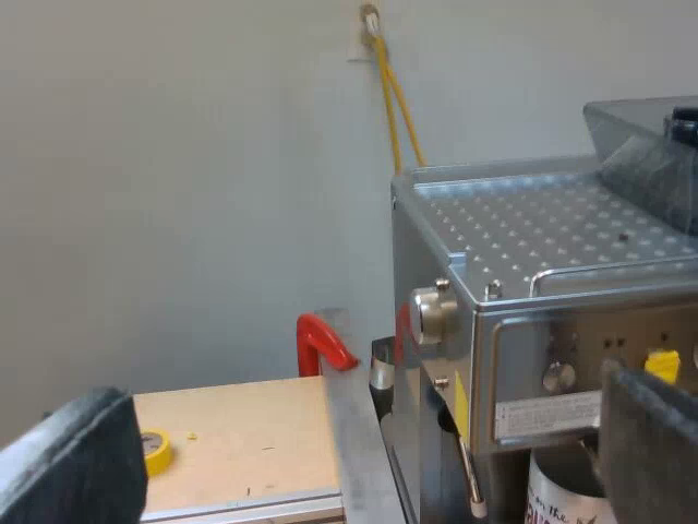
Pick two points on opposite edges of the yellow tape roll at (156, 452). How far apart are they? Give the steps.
Physical size ≈ 4.9 cm
Edges: (156, 430), (161, 473)
Size in pixels = sqrt((161 - 156)^2 + (473 - 430)^2) = 43 px
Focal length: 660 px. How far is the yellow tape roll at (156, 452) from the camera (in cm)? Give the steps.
Distance from the camera = focal length * physical size / size in pixels = 660 * 4.9 / 43 = 75.2 cm
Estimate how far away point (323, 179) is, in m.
0.87
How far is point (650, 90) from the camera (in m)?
0.90
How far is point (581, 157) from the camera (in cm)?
56.3
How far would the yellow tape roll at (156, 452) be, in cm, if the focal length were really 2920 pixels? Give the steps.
Distance from the camera = focal length * physical size / size in pixels = 2920 * 4.9 / 43 = 332.7 cm
